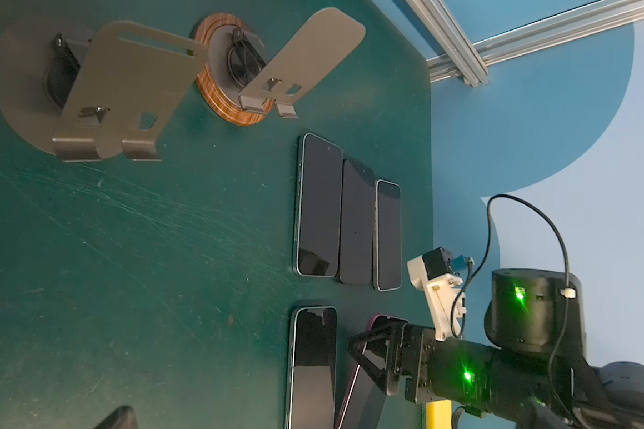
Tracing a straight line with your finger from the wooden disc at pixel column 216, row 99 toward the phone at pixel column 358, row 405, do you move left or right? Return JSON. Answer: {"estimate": "right"}
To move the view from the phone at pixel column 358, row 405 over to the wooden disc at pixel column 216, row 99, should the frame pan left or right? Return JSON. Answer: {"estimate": "left"}
